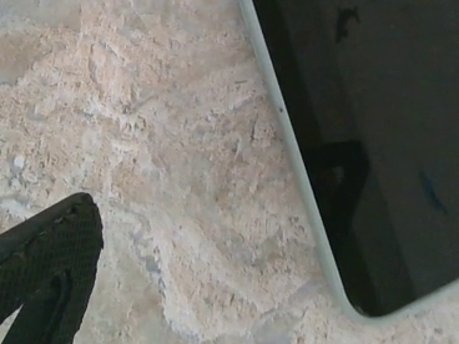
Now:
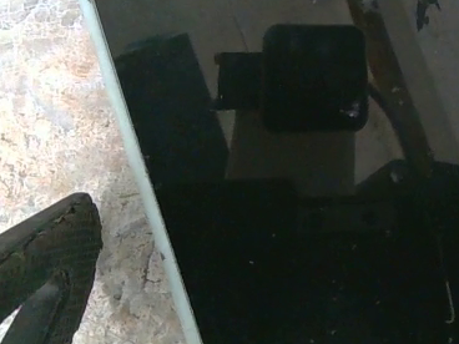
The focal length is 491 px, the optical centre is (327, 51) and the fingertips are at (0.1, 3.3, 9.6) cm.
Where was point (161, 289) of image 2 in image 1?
[263, 144]
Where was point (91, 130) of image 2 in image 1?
[215, 38]
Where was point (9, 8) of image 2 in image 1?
out of view
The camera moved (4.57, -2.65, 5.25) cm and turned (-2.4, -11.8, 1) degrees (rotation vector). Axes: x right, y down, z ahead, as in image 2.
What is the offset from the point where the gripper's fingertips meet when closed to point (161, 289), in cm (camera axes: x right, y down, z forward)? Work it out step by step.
In image 1: (263, 144)
Lens distortion: small
Without the rotation = (263, 144) rotated by (2.4, 11.8, -1) degrees = (366, 123)
Shift in x = 366 − 161 = 205 px
Pixels from centre = 366 − 327 = 39 px
Depth = (focal length × move right − pixels from centre × move ahead) / shift = (491 × 4.57 − 39 × 5.25) / 205 = (2243.87 − 204.75) / 205 = 2039.12 / 205 = 9.9 cm
Right of the camera = (x − centre x) × depth / focal length = (161 − 327) × 9.9 / 491 = -3.3 cm
Down from the camera = (y − centre y) × depth / focal length = (289 − 51) × 9.9 / 491 = 4.8 cm
From the fingertips = (right, down, depth) − fingertips = (-3.3, 4.8, 9.9) − (0.1, 3.3, 9.6) = (-3.4, 1.5, 0.3) cm
Between the fingers? maybe
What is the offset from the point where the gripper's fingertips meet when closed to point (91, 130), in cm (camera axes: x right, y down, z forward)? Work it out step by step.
In image 1: (215, 38)
Lens distortion: small
Without the rotation = (215, 38) rotated by (2.4, 11.8, -1) degrees = (318, 19)
Shift in x = 318 − 91 = 227 px
Pixels from centre = 318 − 327 = -9 px
Depth = (focal length × move right − pixels from centre × move ahead) / shift = (491 × 4.57 − (-9) × 5.25) / 227 = (2243.87 − (-47.25)) / 227 = 2291.12 / 227 = 10.1 cm
Right of the camera = (x − centre x) × depth / focal length = (91 − 327) × 10.1 / 491 = -4.9 cm
Down from the camera = (y − centre y) × depth / focal length = (130 − 51) × 10.1 / 491 = 1.6 cm
From the fingertips = (right, down, depth) − fingertips = (-4.9, 1.6, 10.1) − (0.1, 3.3, 9.6) = (-5.0, -1.7, 0.5) cm
Between the fingers? no
